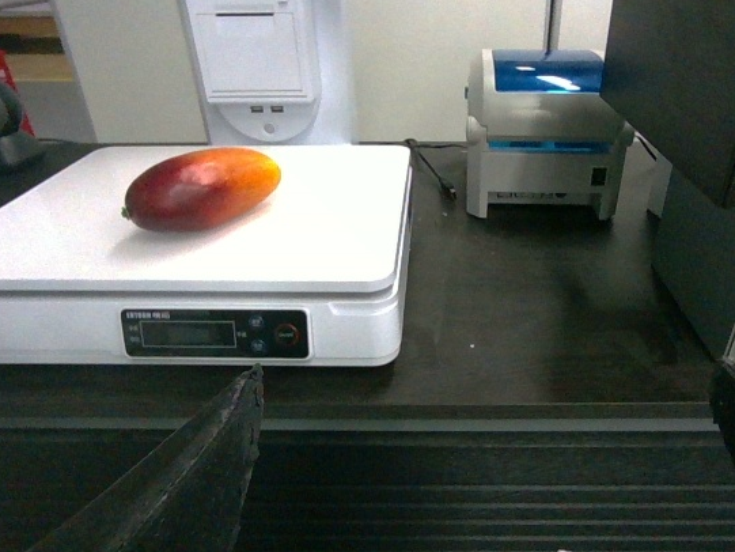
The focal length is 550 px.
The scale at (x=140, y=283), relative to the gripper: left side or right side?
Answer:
I'm going with left.
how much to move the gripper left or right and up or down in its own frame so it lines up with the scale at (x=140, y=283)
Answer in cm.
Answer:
The in-plane displacement from the gripper axis to the scale at (x=140, y=283) amounts to 20.6 cm to the left and 12.6 cm down.
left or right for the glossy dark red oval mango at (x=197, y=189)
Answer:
Hmm, left.
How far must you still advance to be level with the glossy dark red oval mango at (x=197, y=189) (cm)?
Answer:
About 29.0 cm along the axis.
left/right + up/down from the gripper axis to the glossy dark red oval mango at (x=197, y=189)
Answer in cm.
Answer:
You'd move 18.2 cm to the left and 8.5 cm down.
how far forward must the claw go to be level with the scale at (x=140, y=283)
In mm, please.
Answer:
That'd be 228 mm.
